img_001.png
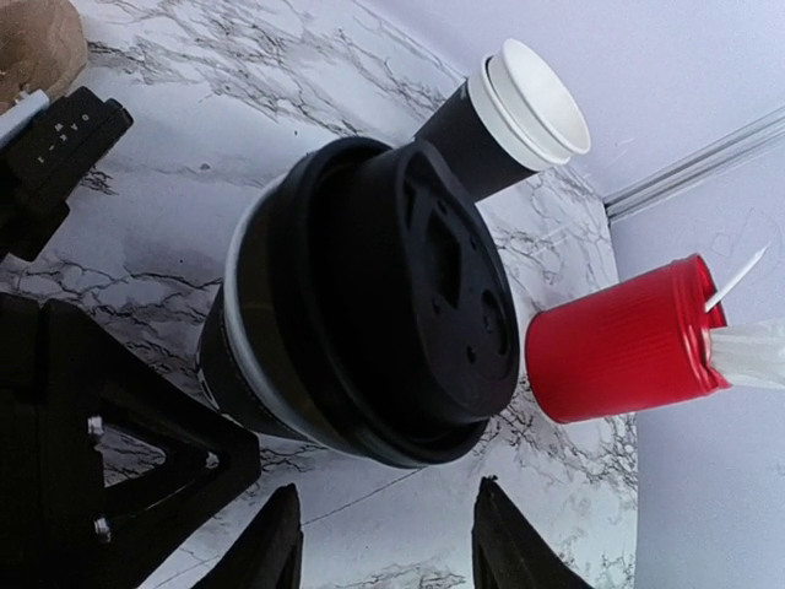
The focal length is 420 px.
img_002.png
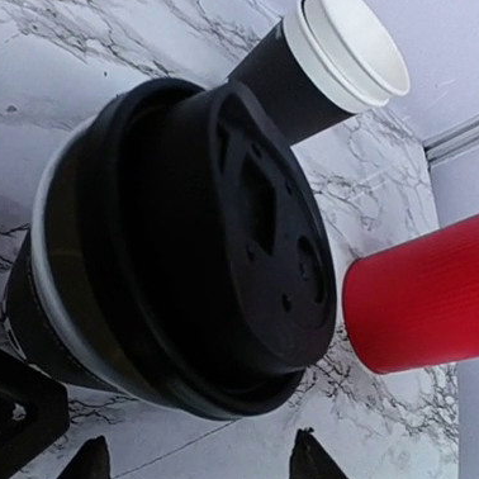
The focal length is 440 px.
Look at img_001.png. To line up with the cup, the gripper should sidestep right.
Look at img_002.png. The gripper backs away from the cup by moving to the left.
